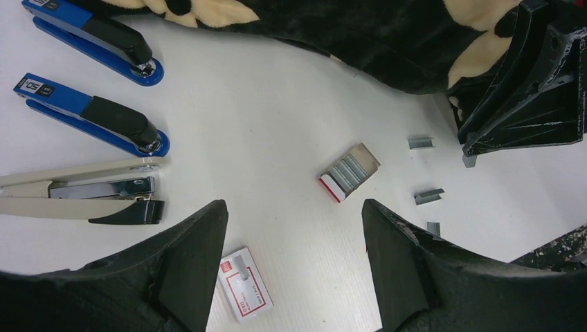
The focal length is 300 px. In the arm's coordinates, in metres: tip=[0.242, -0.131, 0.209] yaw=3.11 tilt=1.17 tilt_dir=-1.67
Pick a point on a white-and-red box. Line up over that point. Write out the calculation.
White-and-red box: pixel (245, 290)
Spot straight below the gripper: (265, 232)
Error right in the image: about -0.020 m
Error up in the image: about -0.061 m
Image right, in the arm's axes = (cos(yaw), sin(yaw)) = (cos(3.11), sin(3.11)) = (-1.000, 0.032)
Image up, in the arm's axes = (-sin(yaw), cos(yaw)) = (-0.032, -1.000)
Move = error right * image right + error up * image up = -0.020 * (-1.000, 0.032) + (-0.061) * (-0.032, -1.000) = (0.022, 0.060) m
New position = tip + move = (0.242, -0.131) + (0.022, 0.060) = (0.264, -0.071) m
Distance to move = sqrt(0.022^2 + 0.060^2) = 0.064 m
Lined up already (within 0.02 m)? 0.064 >= 0.02, so no
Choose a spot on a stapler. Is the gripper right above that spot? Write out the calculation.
Stapler: pixel (96, 34)
Spot straight below the gripper: (265, 232)
Error right in the image: about -0.182 m
Error up in the image: about 0.191 m
Image right, in the arm's axes = (cos(yaw), sin(yaw)) = (cos(3.11), sin(3.11)) = (-1.000, 0.032)
Image up, in the arm's axes = (-sin(yaw), cos(yaw)) = (-0.032, -1.000)
Move = error right * image right + error up * image up = -0.182 * (-1.000, 0.032) + 0.191 * (-0.032, -1.000) = (0.176, -0.197) m
New position = tip + move = (0.242, -0.131) + (0.176, -0.197) = (0.418, -0.328) m
Distance to move = sqrt(0.176^2 + (-0.197)^2) = 0.264 m
Lined up (within 0.02 m)? 0.264 >= 0.02, so no
